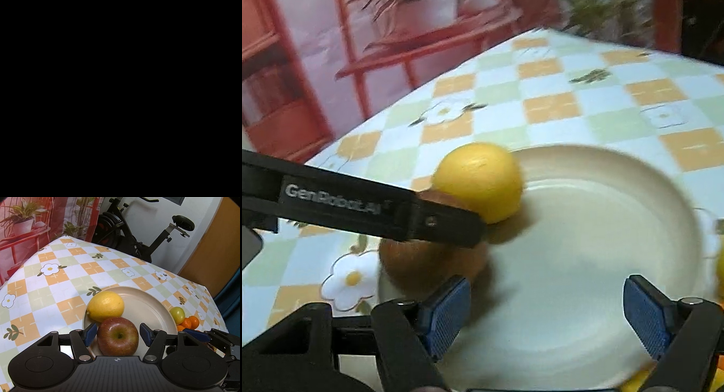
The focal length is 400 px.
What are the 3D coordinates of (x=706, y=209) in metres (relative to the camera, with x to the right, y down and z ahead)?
(0.151, 0.010, 0.240)

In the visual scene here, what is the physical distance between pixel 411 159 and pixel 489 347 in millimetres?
226

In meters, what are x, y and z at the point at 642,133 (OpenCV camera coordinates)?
(0.138, -0.055, 0.324)

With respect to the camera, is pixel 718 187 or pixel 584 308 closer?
pixel 584 308

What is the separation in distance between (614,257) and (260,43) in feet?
2.908

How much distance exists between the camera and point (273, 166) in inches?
4.57

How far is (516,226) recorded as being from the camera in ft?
0.887

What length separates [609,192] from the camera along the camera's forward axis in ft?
0.872

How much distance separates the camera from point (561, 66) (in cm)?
47.3

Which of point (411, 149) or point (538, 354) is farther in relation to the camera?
point (411, 149)

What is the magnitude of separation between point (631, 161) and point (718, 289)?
0.349ft

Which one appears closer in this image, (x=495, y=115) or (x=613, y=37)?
(x=495, y=115)

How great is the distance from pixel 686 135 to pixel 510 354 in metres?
0.235

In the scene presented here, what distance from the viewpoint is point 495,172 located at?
24.6cm

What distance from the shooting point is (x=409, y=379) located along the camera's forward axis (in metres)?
0.067

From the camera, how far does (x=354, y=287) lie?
0.894ft

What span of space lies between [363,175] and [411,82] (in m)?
0.609

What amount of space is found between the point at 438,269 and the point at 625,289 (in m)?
0.110

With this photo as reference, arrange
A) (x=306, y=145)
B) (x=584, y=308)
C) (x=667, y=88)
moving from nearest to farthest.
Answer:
(x=584, y=308)
(x=667, y=88)
(x=306, y=145)

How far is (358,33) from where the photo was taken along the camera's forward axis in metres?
0.832

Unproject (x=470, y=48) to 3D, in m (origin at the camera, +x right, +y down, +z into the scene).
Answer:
(-0.036, -0.359, 0.930)

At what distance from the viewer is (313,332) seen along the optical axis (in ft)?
0.261

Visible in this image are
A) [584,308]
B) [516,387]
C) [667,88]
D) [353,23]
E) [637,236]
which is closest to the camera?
[516,387]
